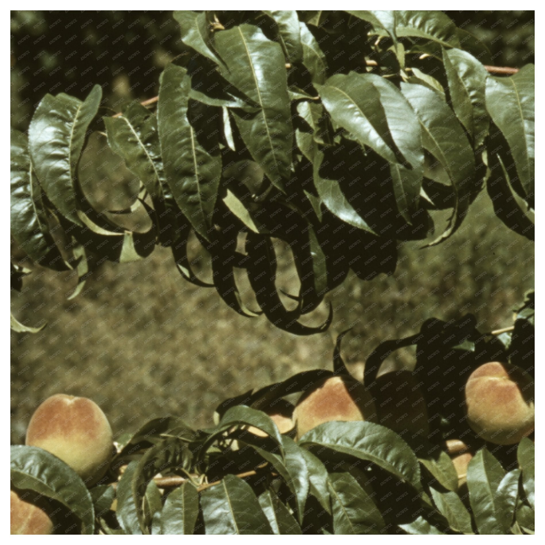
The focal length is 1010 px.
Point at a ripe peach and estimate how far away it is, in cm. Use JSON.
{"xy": [73, 434], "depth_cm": 84.7}
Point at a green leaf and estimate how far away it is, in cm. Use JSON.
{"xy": [186, 152], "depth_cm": 71.5}
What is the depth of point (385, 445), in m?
0.752
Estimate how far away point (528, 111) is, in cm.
70.3
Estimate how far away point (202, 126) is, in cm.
72.5
